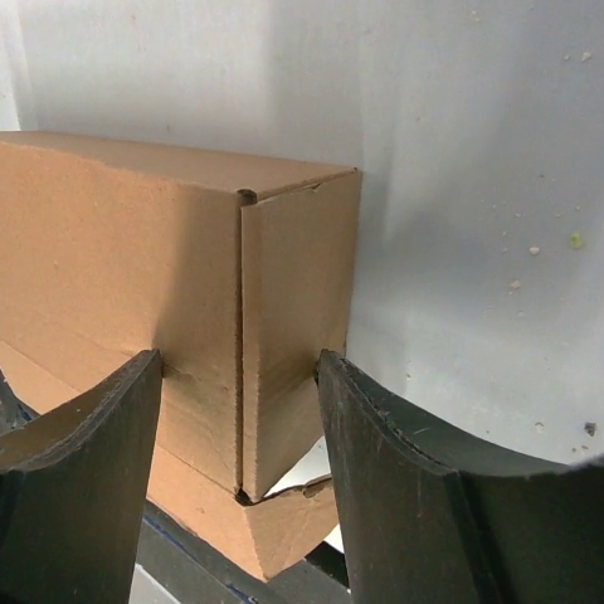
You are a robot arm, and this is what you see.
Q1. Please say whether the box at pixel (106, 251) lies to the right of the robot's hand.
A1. no

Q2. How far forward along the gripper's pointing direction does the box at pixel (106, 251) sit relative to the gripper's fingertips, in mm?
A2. about 28 mm

